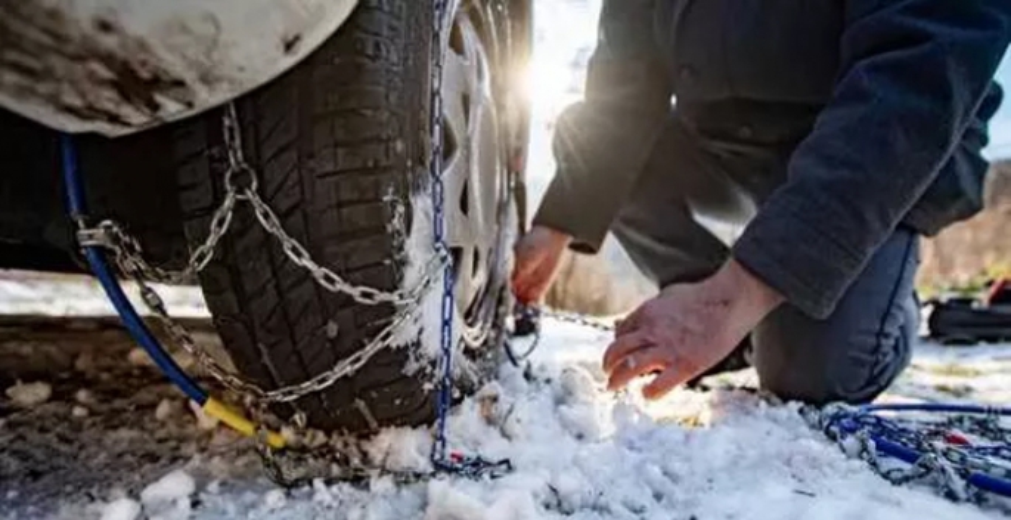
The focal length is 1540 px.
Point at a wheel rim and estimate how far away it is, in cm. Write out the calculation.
Position in the image: (473, 178)
Edge pixels: (464, 9), (481, 343)
Apparent size = √((481 − 464)² + (343 − 9)²) = 334 px
Actual size ≈ 32.9 cm
Depth = focal length × actual size ÷ apparent size = 1540 × 32.9 ÷ 334 = 151.7 cm
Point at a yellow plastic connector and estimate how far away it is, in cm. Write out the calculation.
Position in the image: (239, 423)
Edge pixels: (204, 404), (284, 446)
Apparent size = √((284 − 204)² + (446 − 404)²) = 90 px
Actual size ≈ 7.6 cm
Depth = focal length × actual size ÷ apparent size = 1540 × 7.6 ÷ 90 = 130.0 cm
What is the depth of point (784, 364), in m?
1.817
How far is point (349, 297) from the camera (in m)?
1.236
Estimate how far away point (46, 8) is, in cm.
107.2
